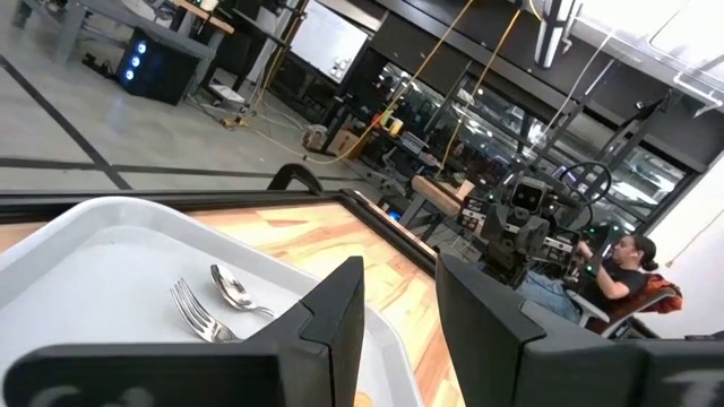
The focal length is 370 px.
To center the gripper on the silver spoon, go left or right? left
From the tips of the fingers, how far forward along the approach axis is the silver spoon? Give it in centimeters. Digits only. 21.3
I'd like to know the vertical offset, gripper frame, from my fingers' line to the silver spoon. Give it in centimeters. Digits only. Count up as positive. -14.9
